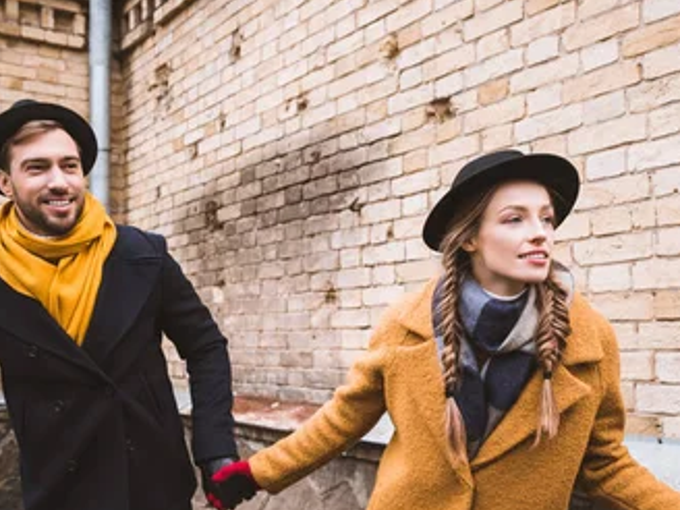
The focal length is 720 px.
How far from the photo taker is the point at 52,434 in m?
2.05

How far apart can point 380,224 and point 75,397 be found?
85.3 inches

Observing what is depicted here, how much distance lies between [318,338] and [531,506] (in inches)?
105

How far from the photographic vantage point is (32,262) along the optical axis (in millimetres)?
2077

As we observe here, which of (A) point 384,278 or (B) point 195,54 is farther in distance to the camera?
(B) point 195,54

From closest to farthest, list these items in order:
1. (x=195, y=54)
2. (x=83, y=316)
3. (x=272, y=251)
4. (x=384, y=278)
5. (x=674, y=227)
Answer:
1. (x=83, y=316)
2. (x=674, y=227)
3. (x=384, y=278)
4. (x=272, y=251)
5. (x=195, y=54)

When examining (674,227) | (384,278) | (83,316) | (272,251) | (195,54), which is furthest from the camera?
(195,54)

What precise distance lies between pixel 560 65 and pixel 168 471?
226 cm

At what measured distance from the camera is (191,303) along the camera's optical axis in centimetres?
237

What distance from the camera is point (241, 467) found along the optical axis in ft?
6.45

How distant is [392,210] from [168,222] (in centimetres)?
248

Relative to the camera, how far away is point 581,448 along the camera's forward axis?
1665 mm

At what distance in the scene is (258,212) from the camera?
15.7 ft

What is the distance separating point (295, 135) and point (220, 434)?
2648 millimetres

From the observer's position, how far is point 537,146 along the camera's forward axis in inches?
125

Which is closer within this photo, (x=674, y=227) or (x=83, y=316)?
(x=83, y=316)

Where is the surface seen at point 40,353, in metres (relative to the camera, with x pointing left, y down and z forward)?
(0.86, 0.28, 2.04)

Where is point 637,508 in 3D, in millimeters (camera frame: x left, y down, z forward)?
(-690, 591, 1676)

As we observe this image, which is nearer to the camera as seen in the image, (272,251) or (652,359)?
(652,359)

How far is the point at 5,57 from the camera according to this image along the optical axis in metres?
5.85

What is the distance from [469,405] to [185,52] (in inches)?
183

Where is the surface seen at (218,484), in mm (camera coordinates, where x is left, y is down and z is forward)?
(339, 639, 1982)

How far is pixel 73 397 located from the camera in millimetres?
2059
